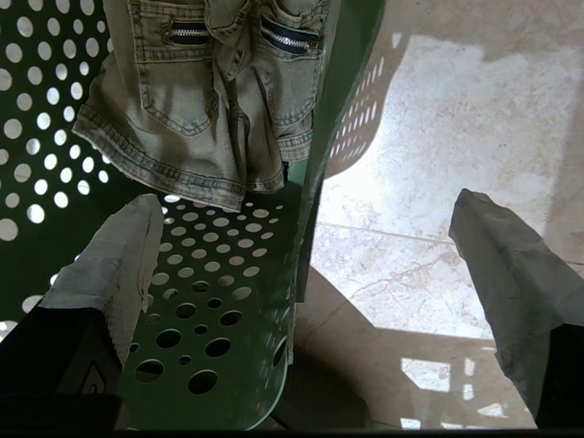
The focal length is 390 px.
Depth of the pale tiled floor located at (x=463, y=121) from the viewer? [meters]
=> 0.456m
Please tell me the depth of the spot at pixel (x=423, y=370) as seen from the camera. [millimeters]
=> 605mm
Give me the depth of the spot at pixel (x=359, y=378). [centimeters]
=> 62.9cm
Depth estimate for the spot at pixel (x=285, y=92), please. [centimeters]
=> 41.9cm
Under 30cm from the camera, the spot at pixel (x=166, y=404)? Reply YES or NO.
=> YES
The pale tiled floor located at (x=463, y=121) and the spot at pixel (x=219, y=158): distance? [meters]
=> 0.280m
